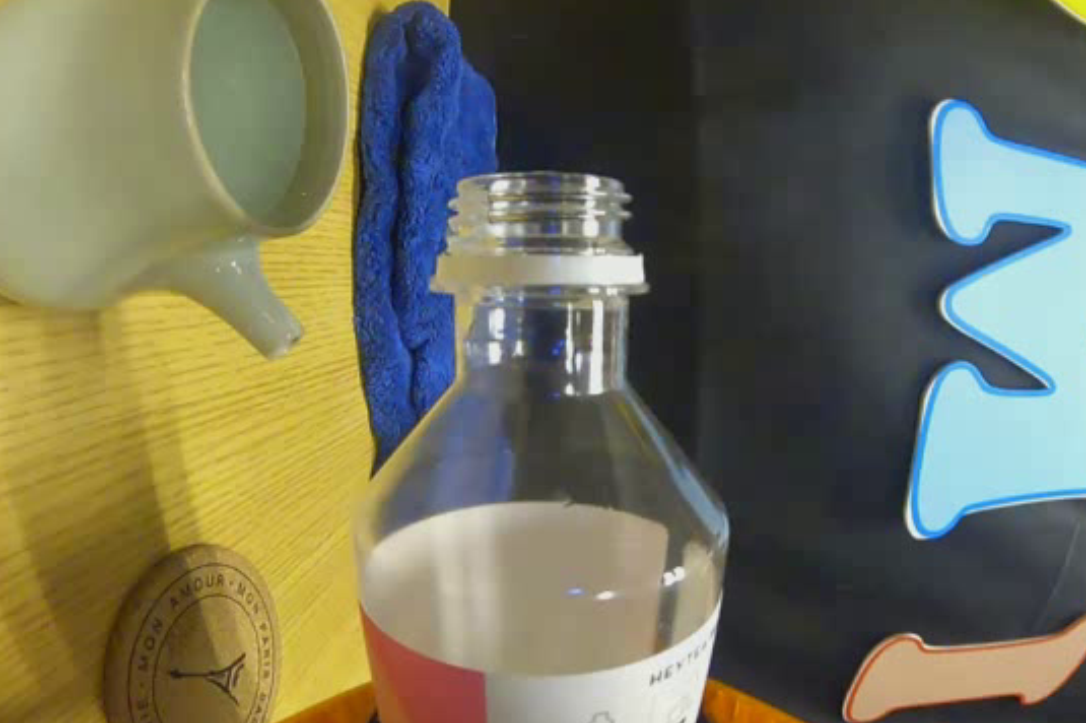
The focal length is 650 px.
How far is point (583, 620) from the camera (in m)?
0.08
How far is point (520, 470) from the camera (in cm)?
8.2
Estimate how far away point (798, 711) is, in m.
0.49
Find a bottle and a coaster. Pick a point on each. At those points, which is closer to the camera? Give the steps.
Bottle: at (540, 522), depth: about 7.9 cm
Coaster: at (189, 659), depth: about 17.5 cm
Comparison: 7.9 < 17.5
Closer to the camera: bottle
